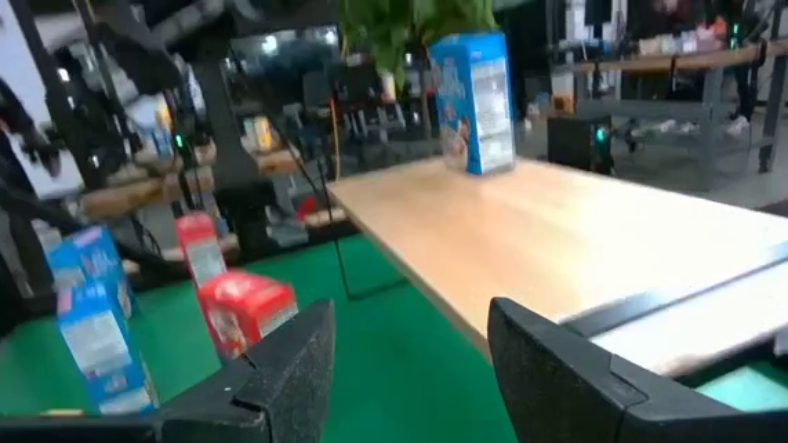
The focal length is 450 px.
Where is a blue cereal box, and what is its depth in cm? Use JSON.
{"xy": [469, 55], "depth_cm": 38.3}
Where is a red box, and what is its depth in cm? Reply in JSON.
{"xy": [249, 301], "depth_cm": 31.4}
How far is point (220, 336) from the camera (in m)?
0.357
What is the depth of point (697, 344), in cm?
15.6
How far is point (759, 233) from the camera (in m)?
0.225
